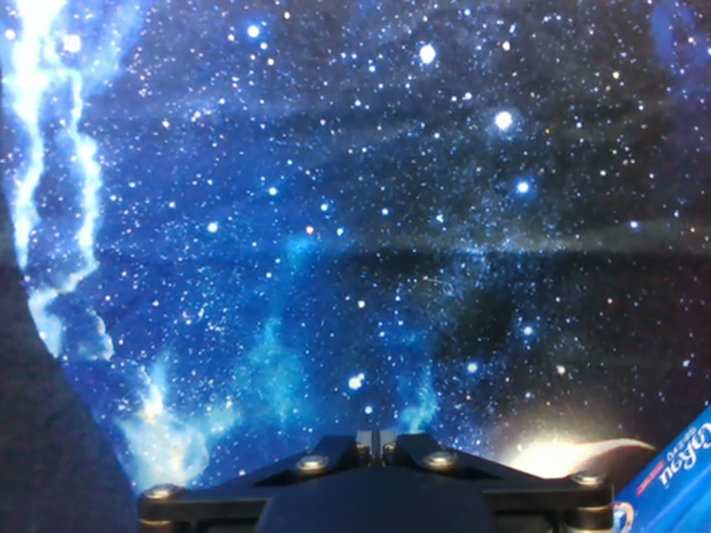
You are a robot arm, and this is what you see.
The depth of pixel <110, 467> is 41 centimeters.
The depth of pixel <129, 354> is 39 centimeters.
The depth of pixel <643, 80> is 36 centimeters.
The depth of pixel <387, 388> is 39 centimeters.
